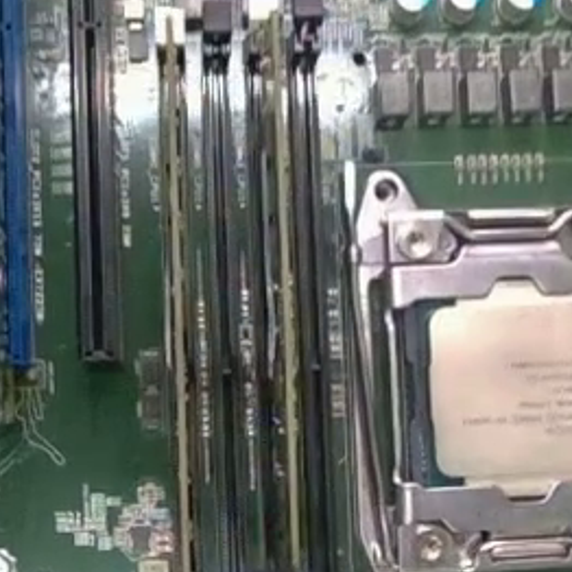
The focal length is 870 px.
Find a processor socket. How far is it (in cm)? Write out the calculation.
Pixel: (520, 383)
Opposite edges: (504, 209), (526, 569)
Size in pixels = √((526 - 504)² + (569 - 209)²) = 361 px
Actual size ≈ 8.3 cm
Distance = focal length × actual size / size in pixels = 870 × 8.3 / 361 = 20.0 cm
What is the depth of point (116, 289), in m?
0.20
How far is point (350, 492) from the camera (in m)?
0.20
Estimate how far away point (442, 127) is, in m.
0.21
